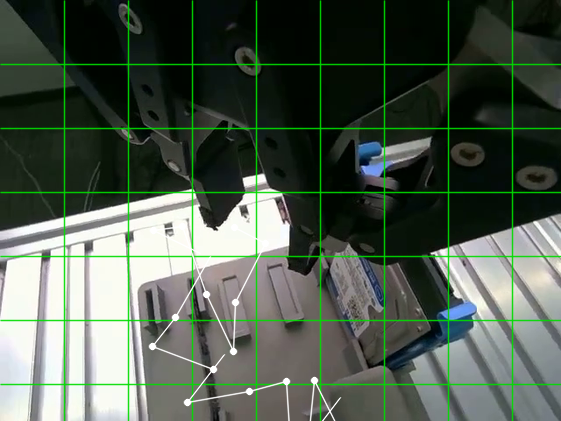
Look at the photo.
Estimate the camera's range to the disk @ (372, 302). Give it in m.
0.217
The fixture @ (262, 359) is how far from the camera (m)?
0.285
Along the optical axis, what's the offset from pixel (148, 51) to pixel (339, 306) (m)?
0.220
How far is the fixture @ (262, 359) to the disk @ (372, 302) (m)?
0.118
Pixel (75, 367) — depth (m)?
0.286
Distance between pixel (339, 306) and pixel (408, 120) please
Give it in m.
1.509
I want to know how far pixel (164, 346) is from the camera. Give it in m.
0.290
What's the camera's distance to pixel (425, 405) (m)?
0.277
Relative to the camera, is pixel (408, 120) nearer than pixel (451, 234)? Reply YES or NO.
NO
